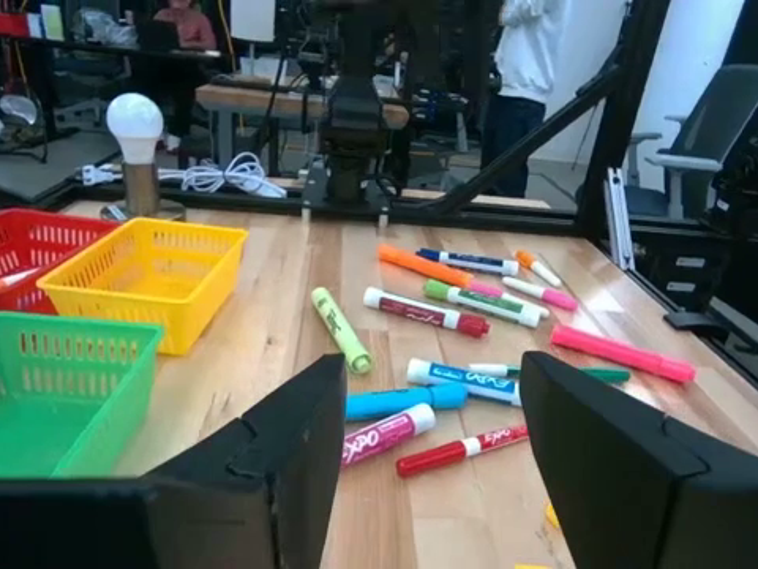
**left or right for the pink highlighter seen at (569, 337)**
Right

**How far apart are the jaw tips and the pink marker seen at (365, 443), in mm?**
~220 millimetres

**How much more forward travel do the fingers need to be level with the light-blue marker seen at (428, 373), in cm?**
~24.8 centimetres

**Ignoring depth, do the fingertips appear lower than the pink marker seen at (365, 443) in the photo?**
No

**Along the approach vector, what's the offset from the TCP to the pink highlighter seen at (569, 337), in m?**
~0.328 metres

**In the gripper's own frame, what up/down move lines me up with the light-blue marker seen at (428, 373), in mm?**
Down by 137 millimetres

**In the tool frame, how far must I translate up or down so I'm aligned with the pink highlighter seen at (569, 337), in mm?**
Down by 145 millimetres

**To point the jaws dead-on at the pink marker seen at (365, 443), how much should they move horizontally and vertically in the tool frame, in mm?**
Left by 27 millimetres, down by 141 millimetres

